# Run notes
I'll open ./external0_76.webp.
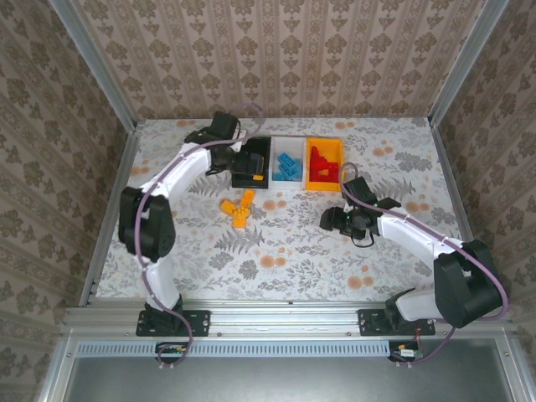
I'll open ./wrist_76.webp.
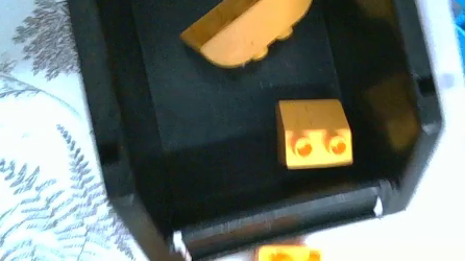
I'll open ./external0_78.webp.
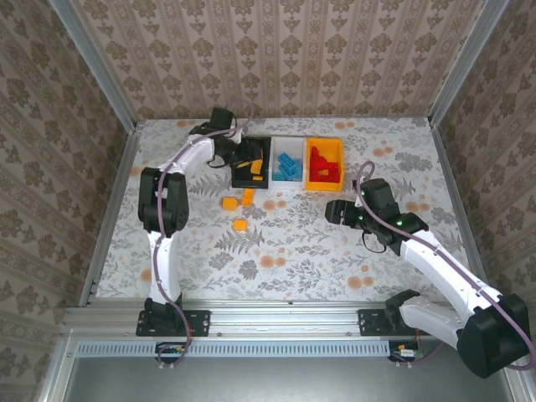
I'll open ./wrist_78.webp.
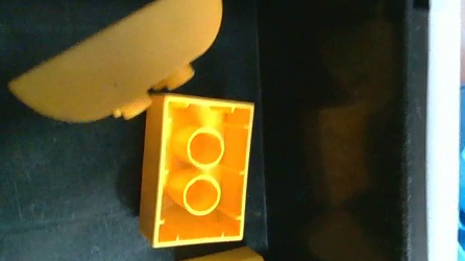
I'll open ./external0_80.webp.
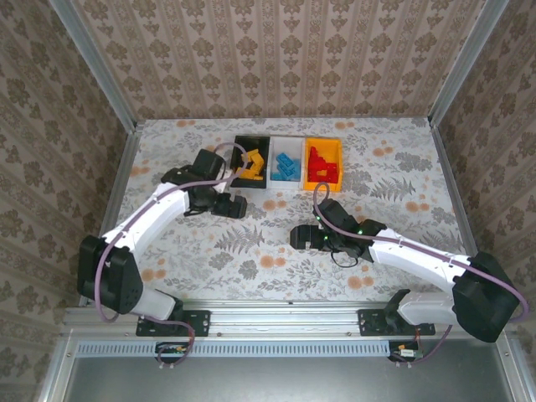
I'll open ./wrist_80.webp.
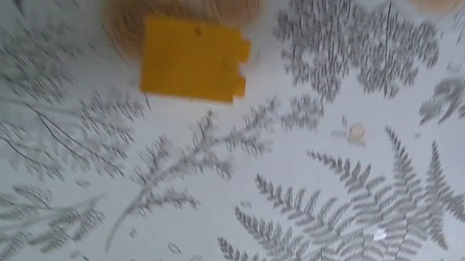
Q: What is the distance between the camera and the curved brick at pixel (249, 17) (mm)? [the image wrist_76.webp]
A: 180 millimetres
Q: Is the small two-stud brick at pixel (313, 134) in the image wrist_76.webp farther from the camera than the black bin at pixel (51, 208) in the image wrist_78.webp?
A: Yes
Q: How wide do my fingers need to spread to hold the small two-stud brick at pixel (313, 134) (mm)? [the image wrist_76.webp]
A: 34 millimetres
